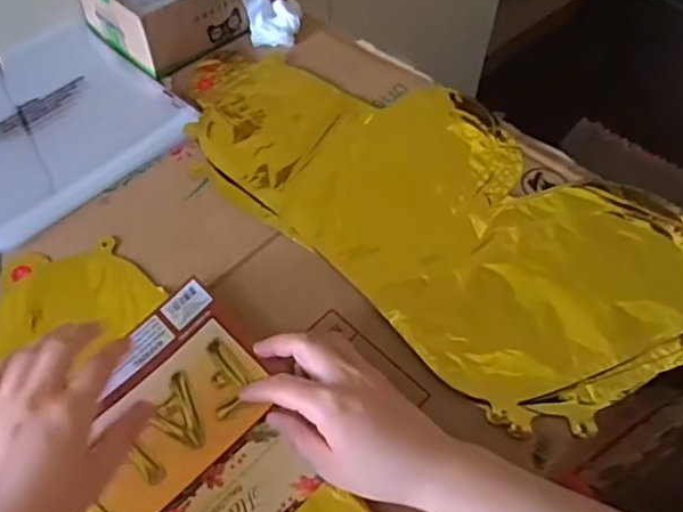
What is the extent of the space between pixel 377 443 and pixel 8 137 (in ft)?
1.426

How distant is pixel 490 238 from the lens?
1.715 ft

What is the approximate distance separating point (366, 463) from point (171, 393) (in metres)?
0.140

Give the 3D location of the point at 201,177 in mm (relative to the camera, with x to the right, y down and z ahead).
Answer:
(-119, -66, 547)

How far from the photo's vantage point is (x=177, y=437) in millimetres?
423

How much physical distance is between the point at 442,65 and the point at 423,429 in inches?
47.00

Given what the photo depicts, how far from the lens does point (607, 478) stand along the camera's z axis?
68.7 cm

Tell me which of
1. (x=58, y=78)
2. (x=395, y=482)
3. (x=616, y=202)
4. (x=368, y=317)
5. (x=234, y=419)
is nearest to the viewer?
(x=395, y=482)

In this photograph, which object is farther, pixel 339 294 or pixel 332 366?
pixel 339 294

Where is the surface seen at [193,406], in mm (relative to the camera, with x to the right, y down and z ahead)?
(-98, 99, 435)

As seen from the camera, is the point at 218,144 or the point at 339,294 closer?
the point at 339,294

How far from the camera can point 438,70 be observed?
147.0 centimetres

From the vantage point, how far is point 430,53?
145.4cm

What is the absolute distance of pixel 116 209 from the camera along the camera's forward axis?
527 mm

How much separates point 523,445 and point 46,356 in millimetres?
296

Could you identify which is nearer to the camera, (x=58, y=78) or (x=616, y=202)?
(x=616, y=202)

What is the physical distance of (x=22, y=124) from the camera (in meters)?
0.578

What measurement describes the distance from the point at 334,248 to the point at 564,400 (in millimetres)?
188

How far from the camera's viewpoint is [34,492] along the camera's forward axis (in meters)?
0.331

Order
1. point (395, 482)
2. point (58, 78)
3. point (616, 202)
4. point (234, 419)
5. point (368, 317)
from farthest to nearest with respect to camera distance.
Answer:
point (58, 78) > point (616, 202) > point (368, 317) > point (234, 419) > point (395, 482)

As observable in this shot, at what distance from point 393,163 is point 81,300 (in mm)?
275

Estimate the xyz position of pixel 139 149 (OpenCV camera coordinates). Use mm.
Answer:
(-177, -93, 563)

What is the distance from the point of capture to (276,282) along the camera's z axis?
1.603ft
